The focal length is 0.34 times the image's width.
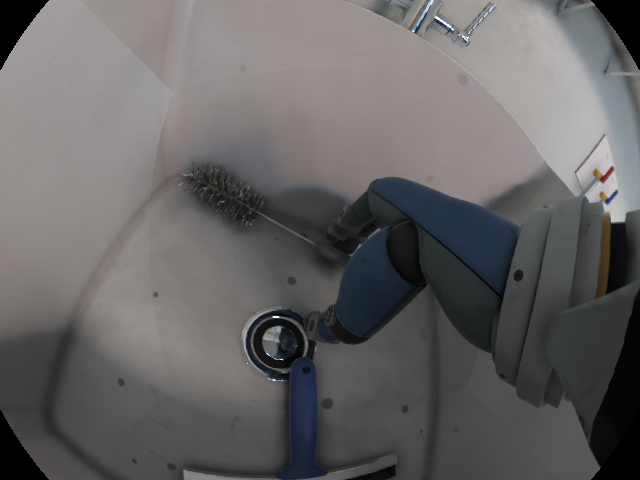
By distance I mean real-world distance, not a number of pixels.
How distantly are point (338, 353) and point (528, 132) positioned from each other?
534 millimetres

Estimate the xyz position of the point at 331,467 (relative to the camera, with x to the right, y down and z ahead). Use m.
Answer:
(0.013, 0.260, 0.151)

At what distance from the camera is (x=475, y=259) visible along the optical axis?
0.067m

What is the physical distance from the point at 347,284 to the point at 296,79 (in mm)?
219

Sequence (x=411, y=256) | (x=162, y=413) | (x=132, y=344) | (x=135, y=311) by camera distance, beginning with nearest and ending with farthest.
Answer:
1. (x=411, y=256)
2. (x=162, y=413)
3. (x=132, y=344)
4. (x=135, y=311)

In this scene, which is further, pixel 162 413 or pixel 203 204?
pixel 203 204

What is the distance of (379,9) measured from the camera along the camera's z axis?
186 millimetres

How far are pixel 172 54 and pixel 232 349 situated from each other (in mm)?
364

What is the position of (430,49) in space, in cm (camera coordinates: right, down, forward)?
(11.6, -20.0, 14.5)

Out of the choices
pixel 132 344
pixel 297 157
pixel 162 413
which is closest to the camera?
pixel 162 413

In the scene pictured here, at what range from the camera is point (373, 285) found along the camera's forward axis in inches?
4.66

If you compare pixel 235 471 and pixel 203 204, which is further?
pixel 203 204

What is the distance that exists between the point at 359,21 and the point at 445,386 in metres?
0.478

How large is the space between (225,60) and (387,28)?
18.4cm

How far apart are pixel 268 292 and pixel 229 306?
0.053 metres

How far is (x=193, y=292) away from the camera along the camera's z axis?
0.732 feet

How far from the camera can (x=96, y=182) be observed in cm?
14.1

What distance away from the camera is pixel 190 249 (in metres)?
0.252

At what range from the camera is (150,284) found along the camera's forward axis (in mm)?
203

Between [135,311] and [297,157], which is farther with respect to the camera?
[297,157]

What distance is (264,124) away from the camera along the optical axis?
0.783ft

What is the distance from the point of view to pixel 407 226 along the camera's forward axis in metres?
0.113

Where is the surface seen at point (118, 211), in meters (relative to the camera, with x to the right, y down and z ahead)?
(-0.259, -0.037, 0.194)
